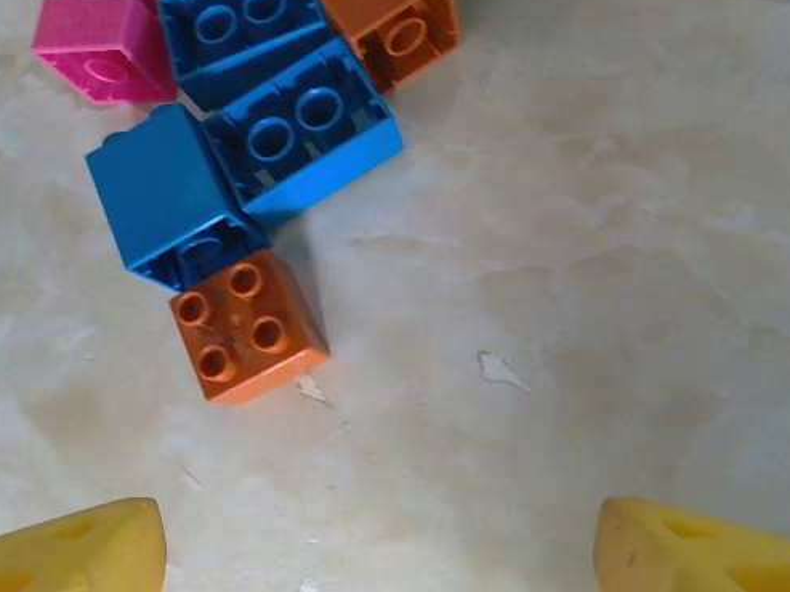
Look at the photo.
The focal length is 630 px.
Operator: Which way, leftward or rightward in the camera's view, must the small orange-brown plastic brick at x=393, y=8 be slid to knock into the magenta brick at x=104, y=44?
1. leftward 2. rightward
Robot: 1. leftward
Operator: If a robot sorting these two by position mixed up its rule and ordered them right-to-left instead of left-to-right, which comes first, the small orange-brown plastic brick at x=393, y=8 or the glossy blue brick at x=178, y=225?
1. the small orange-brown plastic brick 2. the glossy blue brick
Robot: 1. the small orange-brown plastic brick
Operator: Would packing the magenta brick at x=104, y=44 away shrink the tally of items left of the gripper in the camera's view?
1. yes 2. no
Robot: 1. yes
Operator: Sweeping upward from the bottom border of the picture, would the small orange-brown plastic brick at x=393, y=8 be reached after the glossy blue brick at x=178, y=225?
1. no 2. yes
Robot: 2. yes
